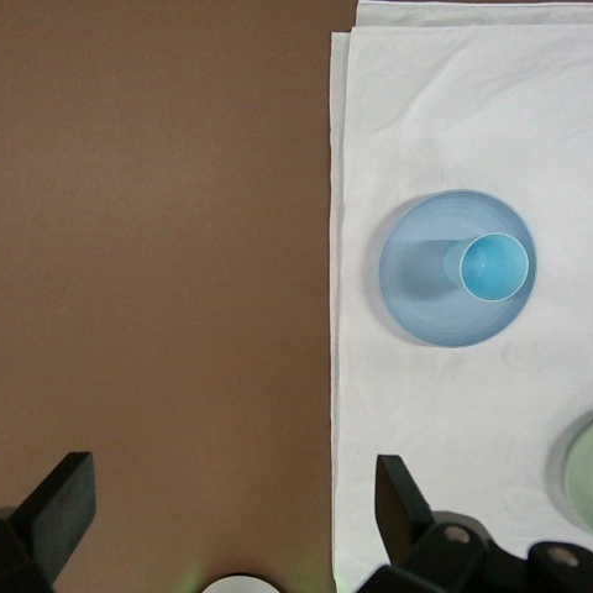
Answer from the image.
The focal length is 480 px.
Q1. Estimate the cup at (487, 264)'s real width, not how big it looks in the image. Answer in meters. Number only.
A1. 0.102

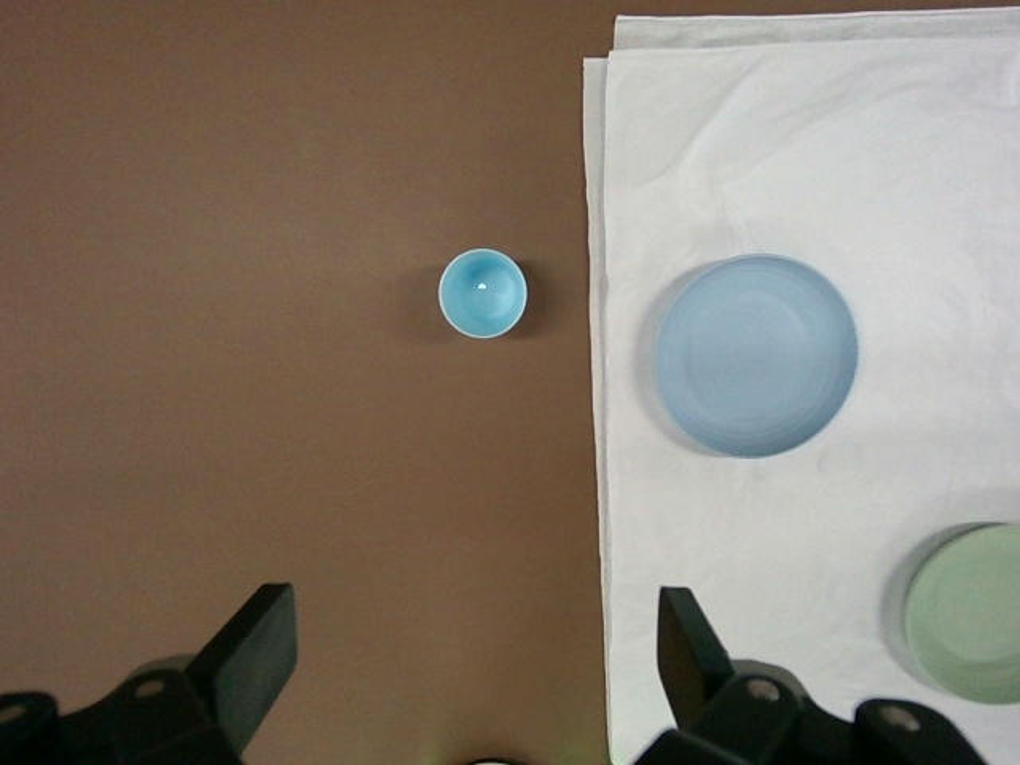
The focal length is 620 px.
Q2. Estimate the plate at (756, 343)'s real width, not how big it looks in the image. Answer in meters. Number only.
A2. 0.197

